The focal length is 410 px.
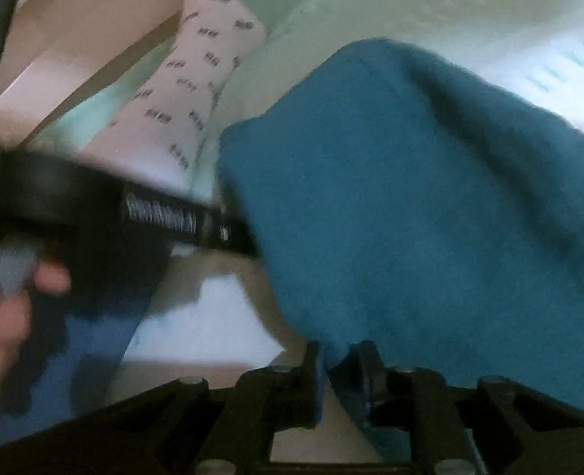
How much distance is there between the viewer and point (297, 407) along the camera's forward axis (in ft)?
0.310

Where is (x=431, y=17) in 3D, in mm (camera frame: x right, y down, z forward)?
(120, -202, 317)

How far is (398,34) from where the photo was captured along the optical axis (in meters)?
0.319

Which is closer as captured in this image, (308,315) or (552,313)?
(552,313)

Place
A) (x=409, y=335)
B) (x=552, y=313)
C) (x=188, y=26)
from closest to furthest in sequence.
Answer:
(x=552, y=313) → (x=409, y=335) → (x=188, y=26)

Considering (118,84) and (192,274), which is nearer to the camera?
(192,274)

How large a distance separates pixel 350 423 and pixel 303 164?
127 mm

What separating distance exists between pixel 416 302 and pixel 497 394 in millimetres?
96

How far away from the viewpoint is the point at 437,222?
0.599 feet

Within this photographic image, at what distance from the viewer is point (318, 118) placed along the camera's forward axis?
215 millimetres

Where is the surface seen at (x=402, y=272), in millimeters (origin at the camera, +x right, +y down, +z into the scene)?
(50, 15, 180)

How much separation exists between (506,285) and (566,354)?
4.0 cm

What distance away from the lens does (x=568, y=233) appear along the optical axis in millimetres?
143

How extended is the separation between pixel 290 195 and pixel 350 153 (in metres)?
0.039

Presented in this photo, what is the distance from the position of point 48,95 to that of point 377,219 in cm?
52.4

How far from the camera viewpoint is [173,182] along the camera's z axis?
0.295m

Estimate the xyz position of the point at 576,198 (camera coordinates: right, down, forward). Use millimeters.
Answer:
(120, -19, 144)

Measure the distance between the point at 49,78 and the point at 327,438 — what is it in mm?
562

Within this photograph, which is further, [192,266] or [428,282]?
[192,266]

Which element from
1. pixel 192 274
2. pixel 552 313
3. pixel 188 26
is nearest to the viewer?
pixel 552 313

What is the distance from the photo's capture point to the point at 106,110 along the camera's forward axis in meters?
0.481

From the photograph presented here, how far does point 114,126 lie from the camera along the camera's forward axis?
0.961 ft

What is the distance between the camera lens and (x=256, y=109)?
340 millimetres
